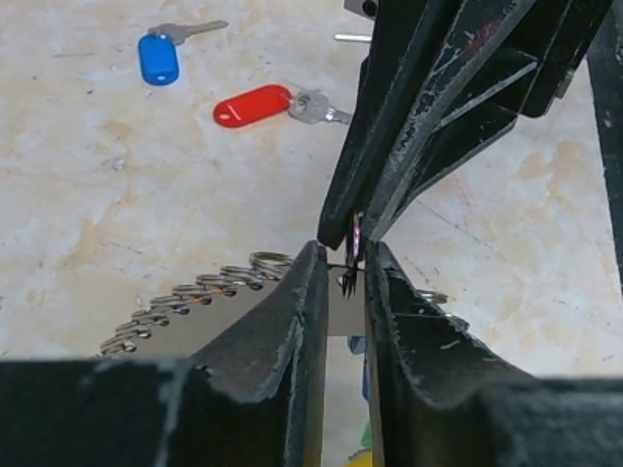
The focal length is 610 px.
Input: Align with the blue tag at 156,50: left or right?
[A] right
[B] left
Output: B
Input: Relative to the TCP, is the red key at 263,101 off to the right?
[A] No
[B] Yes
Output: A
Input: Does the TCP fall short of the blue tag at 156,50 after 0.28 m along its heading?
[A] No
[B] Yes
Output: A
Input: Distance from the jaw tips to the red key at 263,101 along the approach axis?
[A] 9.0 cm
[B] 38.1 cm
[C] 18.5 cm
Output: C
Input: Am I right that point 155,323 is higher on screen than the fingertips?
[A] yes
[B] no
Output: B
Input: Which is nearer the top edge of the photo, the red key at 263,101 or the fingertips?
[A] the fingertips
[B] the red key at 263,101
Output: B
